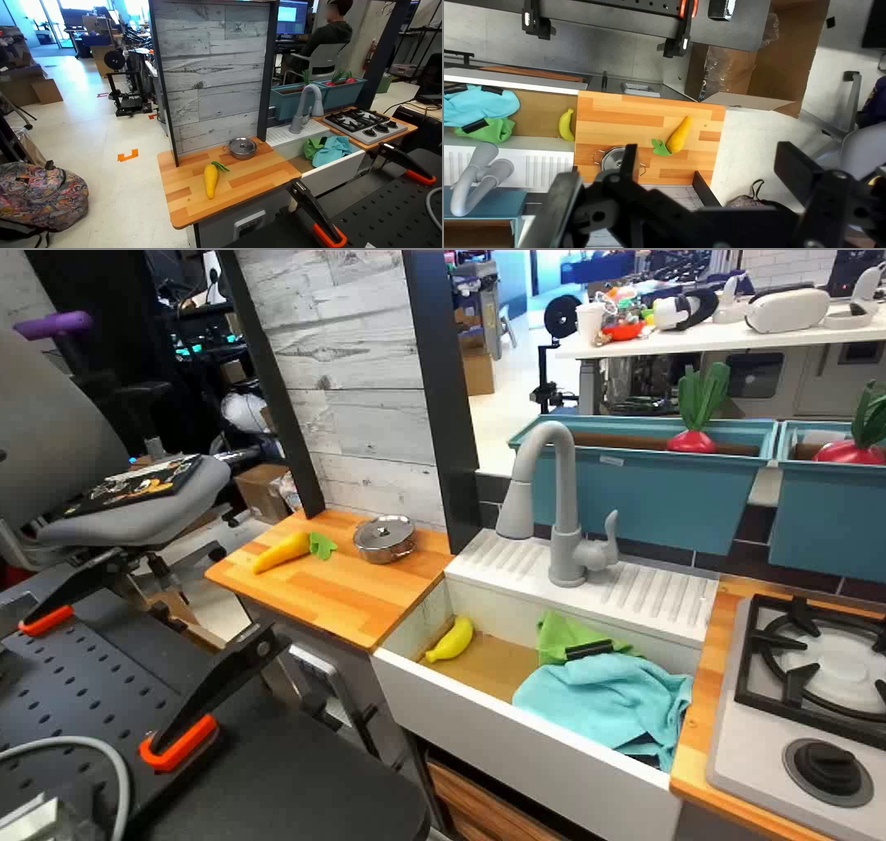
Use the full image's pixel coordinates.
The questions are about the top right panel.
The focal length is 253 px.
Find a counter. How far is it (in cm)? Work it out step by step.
Location: (623, 109)
Edges: (575, 136), (717, 149)
Apparent size = √((717 - 575)² + (149 - 136)²) = 143 px
Actual size ≈ 38.5 cm
Depth = focal length × actual size / apparent size = 253 × 38.5 / 143 = 68.1 cm
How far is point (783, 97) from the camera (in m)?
1.05
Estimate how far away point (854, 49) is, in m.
1.39
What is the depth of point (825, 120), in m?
1.48
